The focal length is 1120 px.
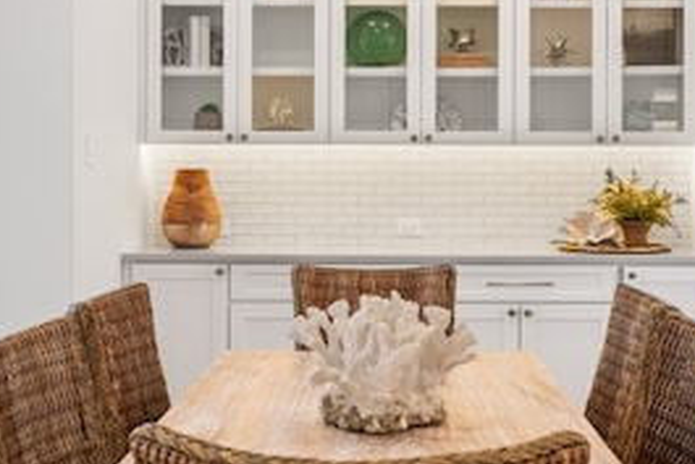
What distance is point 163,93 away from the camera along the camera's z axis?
4.80m

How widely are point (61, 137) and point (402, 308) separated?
2099mm

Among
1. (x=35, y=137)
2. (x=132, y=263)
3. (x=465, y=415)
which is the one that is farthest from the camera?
(x=132, y=263)

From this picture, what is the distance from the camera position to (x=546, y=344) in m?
4.47

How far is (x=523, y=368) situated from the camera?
2.68 meters

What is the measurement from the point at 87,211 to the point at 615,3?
2323mm

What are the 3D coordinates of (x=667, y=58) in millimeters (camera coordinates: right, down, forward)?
(1362, -736, 4658)

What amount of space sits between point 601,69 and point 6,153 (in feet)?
7.95

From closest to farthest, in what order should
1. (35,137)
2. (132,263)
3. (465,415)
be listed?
(465,415) < (35,137) < (132,263)

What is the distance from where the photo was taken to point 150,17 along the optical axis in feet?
15.6

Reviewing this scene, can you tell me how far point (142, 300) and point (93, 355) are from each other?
40cm

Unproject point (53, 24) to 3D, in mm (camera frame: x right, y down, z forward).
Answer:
(-1001, -709, 3825)

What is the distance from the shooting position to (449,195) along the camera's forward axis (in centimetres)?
502

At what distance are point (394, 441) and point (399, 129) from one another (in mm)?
2922

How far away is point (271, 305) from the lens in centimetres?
452

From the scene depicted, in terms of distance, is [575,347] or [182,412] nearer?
[182,412]

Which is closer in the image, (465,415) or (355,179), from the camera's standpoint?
(465,415)

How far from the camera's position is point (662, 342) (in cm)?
217

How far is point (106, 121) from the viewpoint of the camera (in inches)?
169

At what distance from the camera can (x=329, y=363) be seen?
6.76ft

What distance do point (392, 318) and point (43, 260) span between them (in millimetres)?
2092

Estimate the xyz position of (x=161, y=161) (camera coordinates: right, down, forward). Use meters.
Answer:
(-0.83, -0.32, 5.00)
